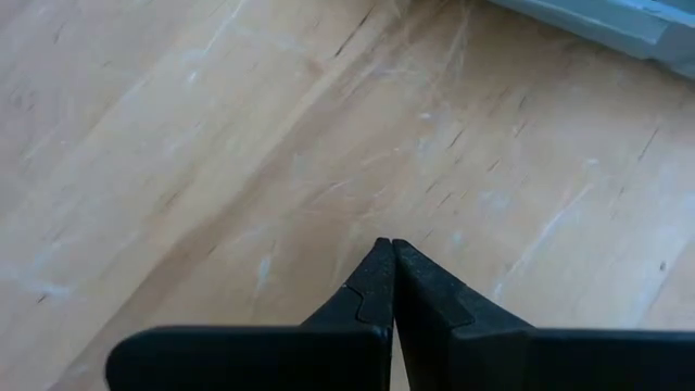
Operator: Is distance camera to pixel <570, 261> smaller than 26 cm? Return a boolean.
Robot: true
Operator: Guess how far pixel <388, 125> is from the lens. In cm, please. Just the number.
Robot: 11.8
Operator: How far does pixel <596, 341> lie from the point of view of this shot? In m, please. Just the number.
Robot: 0.034
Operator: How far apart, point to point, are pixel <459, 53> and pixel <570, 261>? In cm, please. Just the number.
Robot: 8.0
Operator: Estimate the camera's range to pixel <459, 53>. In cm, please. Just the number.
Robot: 12.3
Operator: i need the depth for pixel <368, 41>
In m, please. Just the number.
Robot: 0.122
